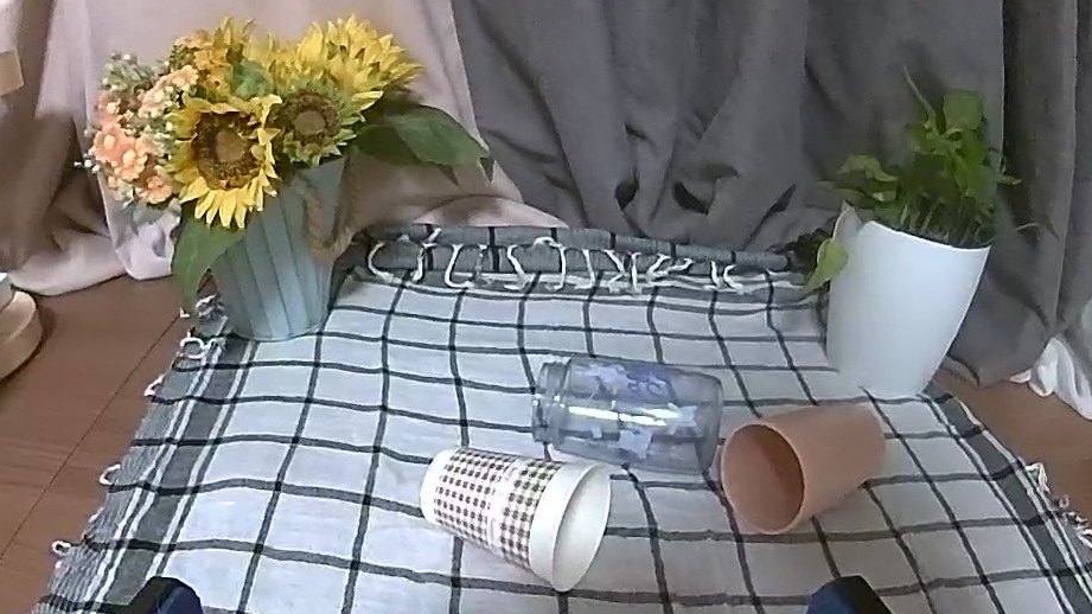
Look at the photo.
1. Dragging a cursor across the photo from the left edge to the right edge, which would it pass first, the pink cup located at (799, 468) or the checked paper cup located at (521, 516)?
the checked paper cup
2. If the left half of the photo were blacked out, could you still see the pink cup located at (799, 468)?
yes
